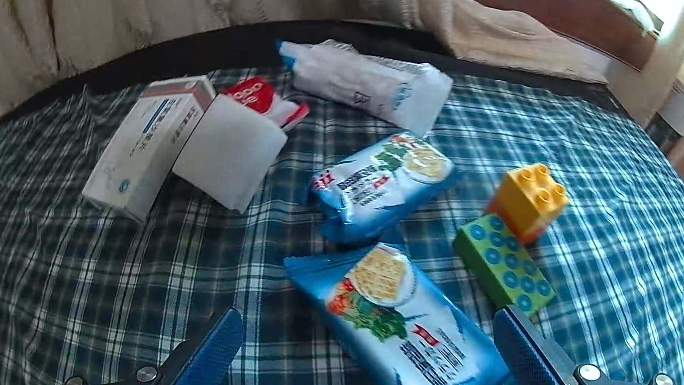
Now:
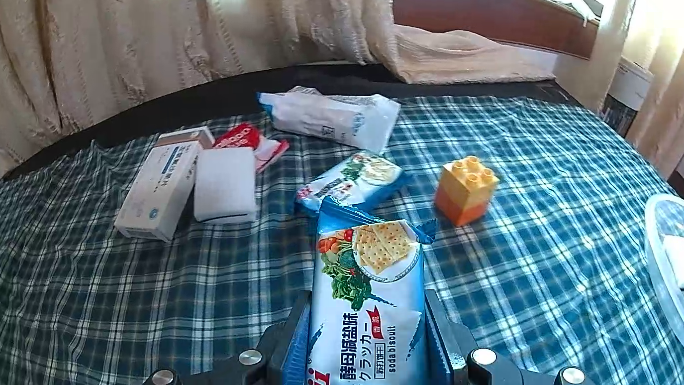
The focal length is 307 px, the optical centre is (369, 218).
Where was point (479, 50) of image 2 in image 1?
[536, 37]
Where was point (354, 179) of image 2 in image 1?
[392, 169]
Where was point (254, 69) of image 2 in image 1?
[280, 18]
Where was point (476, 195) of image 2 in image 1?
[544, 218]
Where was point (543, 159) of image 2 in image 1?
[601, 174]
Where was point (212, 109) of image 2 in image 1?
[223, 58]
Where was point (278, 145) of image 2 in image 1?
[296, 109]
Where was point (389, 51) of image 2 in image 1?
[442, 18]
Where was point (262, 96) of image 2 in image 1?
[283, 46]
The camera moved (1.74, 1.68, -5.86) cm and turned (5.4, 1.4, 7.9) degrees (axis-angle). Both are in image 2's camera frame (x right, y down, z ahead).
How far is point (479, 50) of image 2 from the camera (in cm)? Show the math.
Same point in image 1: (536, 37)
Lens distortion: too large to triangulate
Depth ≈ 42.1 cm
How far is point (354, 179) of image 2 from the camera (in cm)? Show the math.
Same point in image 1: (392, 169)
Lens distortion: small
Corrected for the turn = (392, 169) rotated by (-5.4, -1.4, -7.9) degrees = (379, 196)
Parallax in x = 379 − 354 = 25 px
Pixels from centre = 379 − 369 = 10 px
Depth = (focal length × move right − pixels from centre × move ahead) ÷ parallax = (307 × 1.74 − 10 × (-5.86)) ÷ 25 = (534.18 − (-58.6)) ÷ 25 = 592.78 ÷ 25 = 23.7 cm
